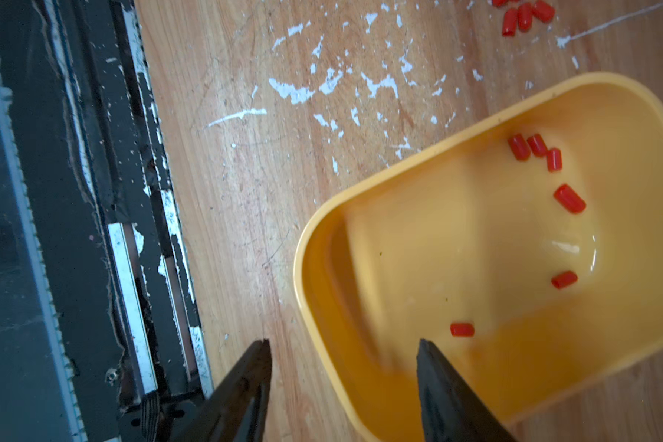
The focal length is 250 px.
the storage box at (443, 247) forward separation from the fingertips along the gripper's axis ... 11.8 cm
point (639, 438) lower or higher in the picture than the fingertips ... lower
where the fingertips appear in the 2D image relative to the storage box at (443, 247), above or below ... below
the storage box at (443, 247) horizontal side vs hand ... right
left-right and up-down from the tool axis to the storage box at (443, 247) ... right: 7.9 cm and down: 3.0 cm
